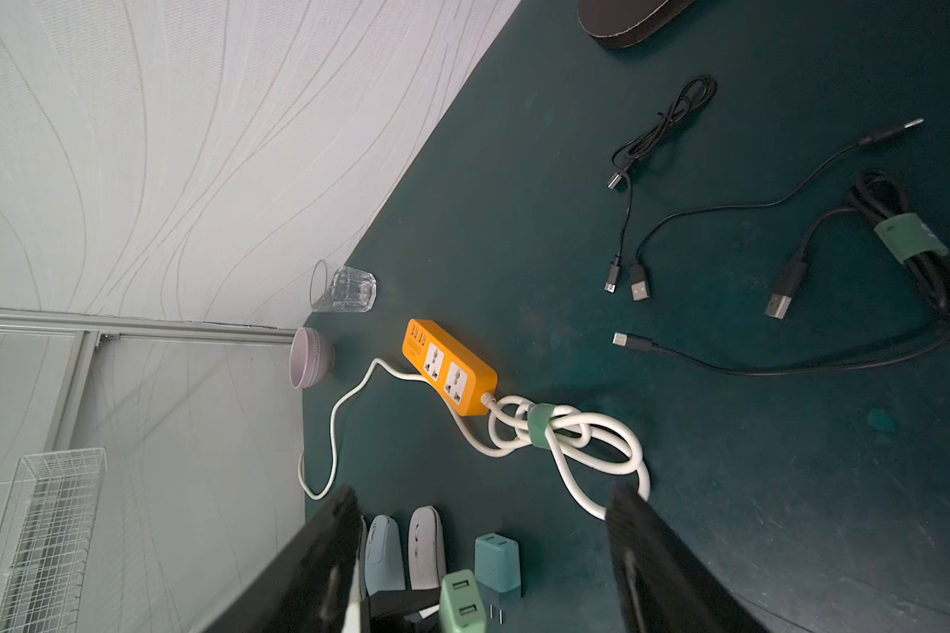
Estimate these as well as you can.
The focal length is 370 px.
### Do the fingers need to come up or go down in the wrist cam's view to aim at the grey mouse at (428, 547)? Tell me briefly.
In the picture, down.

### what sideways move puts the gripper in line with the teal charger at (496, 563) in cm? Tell me briefly.
Something like 1.6 cm right.

### State the up/down offset of the teal charger at (496, 563) from the gripper's pointing line in the gripper's frame. (in cm) Tell me briefly.
Looks like 26.6 cm down.

